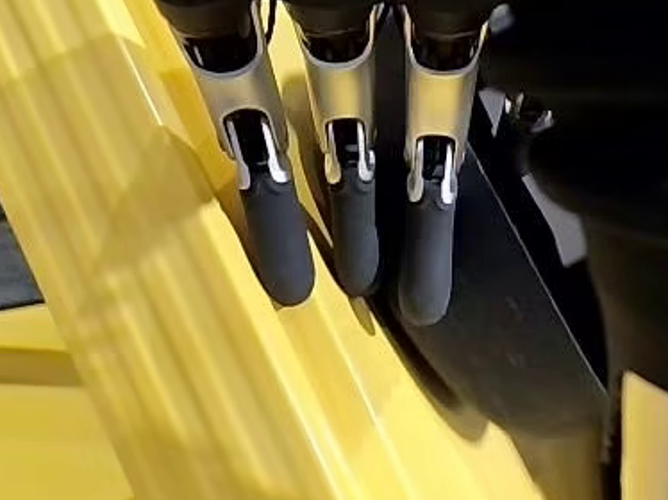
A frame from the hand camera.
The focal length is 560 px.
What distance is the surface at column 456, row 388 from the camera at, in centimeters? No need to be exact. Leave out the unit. 17
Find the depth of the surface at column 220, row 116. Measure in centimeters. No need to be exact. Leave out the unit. 11
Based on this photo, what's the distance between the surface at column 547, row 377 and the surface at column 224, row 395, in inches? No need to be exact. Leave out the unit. 4
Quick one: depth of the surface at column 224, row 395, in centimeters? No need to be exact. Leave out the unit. 11
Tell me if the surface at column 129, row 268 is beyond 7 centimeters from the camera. Yep.
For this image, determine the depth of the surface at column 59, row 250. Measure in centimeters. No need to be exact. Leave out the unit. 12
